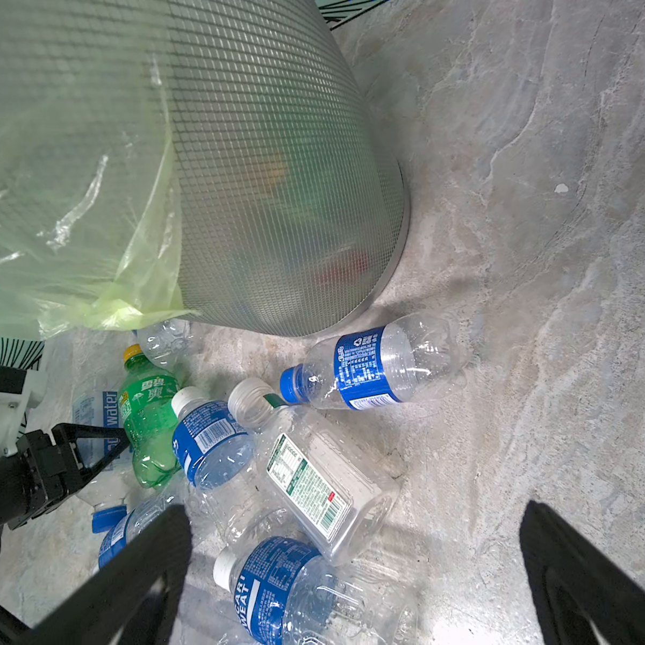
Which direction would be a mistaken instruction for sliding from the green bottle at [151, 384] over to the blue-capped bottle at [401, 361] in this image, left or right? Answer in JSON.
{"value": "left"}
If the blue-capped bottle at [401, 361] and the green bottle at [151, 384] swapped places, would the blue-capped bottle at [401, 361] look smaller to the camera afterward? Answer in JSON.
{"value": "yes"}
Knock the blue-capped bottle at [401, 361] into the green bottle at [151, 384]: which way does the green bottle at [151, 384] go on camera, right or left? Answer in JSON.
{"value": "left"}
